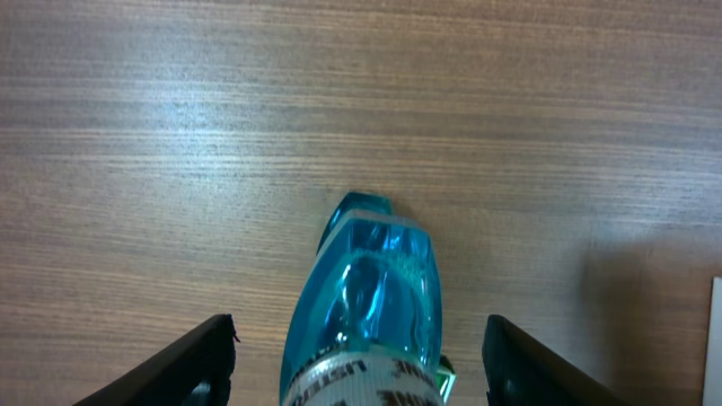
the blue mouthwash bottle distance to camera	7.3 centimetres
